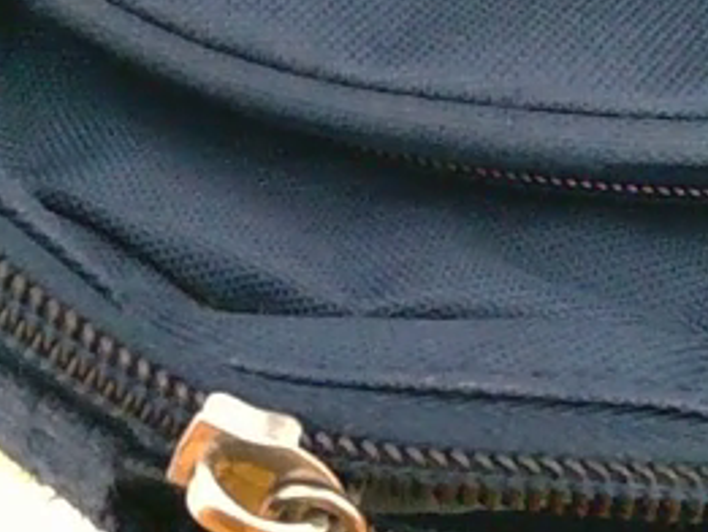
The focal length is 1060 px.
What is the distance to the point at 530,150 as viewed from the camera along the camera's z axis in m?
0.100

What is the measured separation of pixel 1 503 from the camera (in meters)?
0.145

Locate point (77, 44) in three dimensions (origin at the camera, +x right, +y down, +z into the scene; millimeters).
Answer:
(-28, -22, 104)

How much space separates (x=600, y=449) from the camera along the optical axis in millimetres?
84

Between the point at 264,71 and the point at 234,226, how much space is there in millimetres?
15

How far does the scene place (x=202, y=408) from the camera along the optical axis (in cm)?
8.2

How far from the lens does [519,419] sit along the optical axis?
8.6 centimetres

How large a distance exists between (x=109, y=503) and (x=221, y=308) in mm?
20

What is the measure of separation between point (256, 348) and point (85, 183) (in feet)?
0.083

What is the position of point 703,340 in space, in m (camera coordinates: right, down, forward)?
(0.032, 0.007, 0.099)

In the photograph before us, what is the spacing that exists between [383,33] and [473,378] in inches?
1.35

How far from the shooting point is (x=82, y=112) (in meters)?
0.103

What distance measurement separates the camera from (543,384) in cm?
9.0

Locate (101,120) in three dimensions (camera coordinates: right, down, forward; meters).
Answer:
(-0.025, -0.014, 0.103)

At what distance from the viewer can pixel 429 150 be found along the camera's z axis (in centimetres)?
10.1

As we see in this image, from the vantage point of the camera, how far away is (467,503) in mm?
84

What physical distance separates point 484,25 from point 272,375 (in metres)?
0.040
